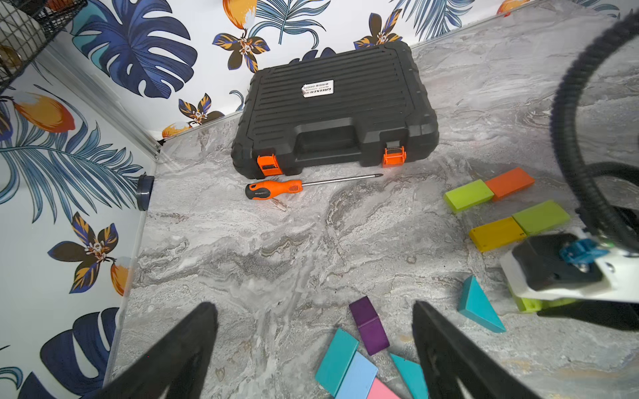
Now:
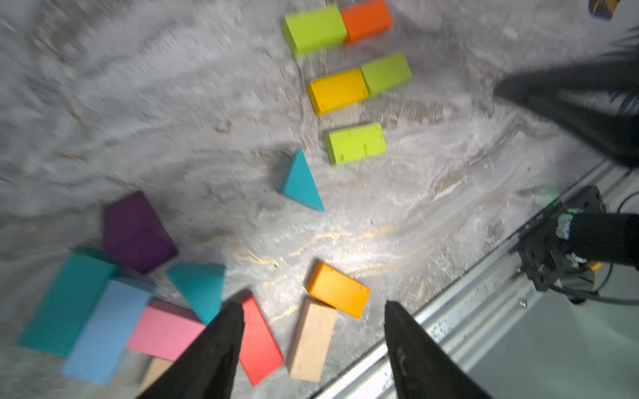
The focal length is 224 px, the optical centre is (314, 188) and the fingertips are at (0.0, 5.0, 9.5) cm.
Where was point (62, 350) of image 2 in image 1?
[333, 393]
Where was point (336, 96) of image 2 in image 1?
[496, 237]
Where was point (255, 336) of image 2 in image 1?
out of view
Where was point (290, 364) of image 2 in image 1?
out of view
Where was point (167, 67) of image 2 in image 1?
[378, 227]
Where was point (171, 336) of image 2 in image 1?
out of view
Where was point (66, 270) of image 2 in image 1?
[335, 339]
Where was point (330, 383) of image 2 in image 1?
out of view
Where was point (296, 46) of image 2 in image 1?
[455, 207]
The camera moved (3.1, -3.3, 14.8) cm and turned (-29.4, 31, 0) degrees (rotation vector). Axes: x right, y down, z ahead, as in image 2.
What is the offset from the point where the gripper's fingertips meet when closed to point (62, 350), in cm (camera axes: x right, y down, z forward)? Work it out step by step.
Same point in image 1: (333, 393)
Lens distortion: small
Without the rotation = (333, 393) rotated by (29.4, -31, 0) degrees = (213, 248)
Disparity in x = 213 - 62 = 151 px
Pixels from centre = 213 - 314 = -101 px
Depth = (focal length * move right - pixels from centre * move ahead) / disparity = (224 * 3.1 - (-101) * 14.8) / 151 = (694.4 - (-1494.8)) / 151 = 2189.2 / 151 = 14.5 cm
Right of the camera: about -16.3 cm
Down from the camera: about 9.9 cm
Offset = (right, down, depth) - fingertips = (-16.3, 9.9, 14.5) - (0.0, 5.0, 9.5) = (-16.3, 4.9, 5.0) cm
Between the fingers? no
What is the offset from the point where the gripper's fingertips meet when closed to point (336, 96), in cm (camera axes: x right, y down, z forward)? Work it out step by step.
Same point in image 1: (496, 237)
Lens distortion: small, but non-square pixels can throw off triangulation
Depth: about 22.2 cm
Right of the camera: about 2.2 cm
Down from the camera: about -8.6 cm
Offset = (right, down, depth) - fingertips = (2.2, -8.6, 22.2) - (0.0, 5.0, 9.5) = (2.2, -13.6, 12.7) cm
Between the fingers? no
